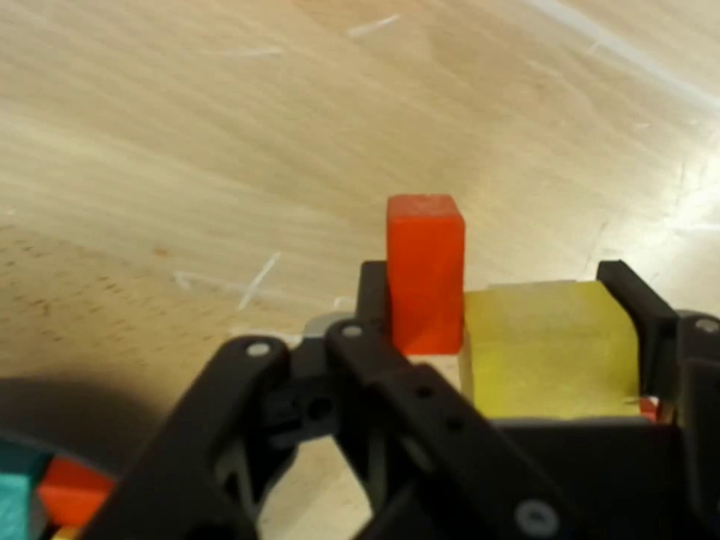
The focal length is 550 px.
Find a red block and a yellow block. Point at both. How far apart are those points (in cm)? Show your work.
Red block: pixel (426, 278), depth ≈ 14.9 cm
Yellow block: pixel (556, 349), depth ≈ 13.7 cm
Gap across the image ≈ 3.7 cm
Depth gap = 14.9 - 13.7 = 1.2 cm
Distance = sqrt(gap across the image^2 + depth gap^2) = sqrt(3.7^2 + 1.2^2) = 3.9 cm
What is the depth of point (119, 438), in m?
0.20
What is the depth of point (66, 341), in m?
0.23
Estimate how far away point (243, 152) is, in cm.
21.0
